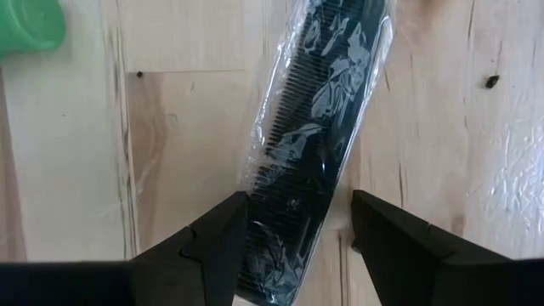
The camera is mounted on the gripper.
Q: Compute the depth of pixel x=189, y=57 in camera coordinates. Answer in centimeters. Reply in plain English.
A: From the lens, pixel x=189, y=57 is about 9.3 cm away.
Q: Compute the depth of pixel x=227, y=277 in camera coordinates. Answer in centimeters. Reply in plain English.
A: From the lens, pixel x=227, y=277 is about 7.7 cm away.
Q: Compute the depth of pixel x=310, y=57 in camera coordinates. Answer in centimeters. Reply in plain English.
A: From the lens, pixel x=310, y=57 is about 9.3 cm away.
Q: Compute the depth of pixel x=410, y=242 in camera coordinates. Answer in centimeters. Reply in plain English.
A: From the lens, pixel x=410, y=242 is about 6.8 cm away.
